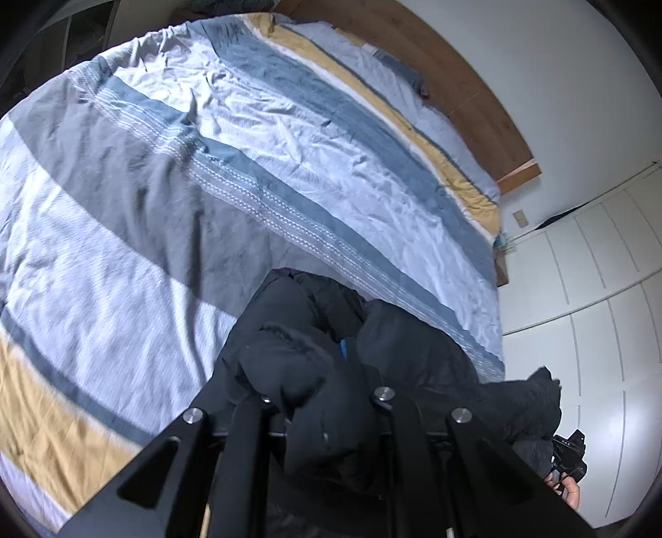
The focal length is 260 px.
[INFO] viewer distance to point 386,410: 76 millimeters
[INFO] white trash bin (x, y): not visible
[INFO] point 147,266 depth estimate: 257 millimeters
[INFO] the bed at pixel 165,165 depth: 304 millimeters
